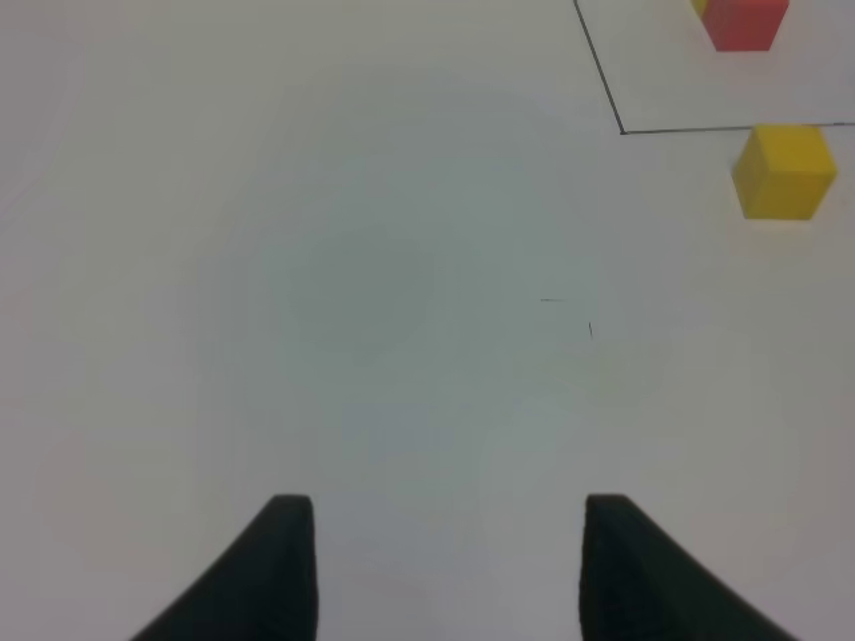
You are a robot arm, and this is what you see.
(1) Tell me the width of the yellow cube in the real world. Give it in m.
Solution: 0.052
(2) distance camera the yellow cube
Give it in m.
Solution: 0.386
